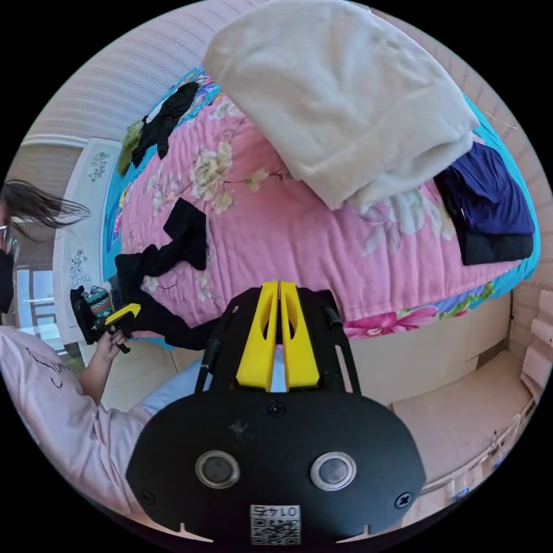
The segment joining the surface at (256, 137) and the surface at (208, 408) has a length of 0.421 metres.
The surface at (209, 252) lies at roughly 0.336 metres from the camera.
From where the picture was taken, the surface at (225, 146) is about 0.298 metres away.
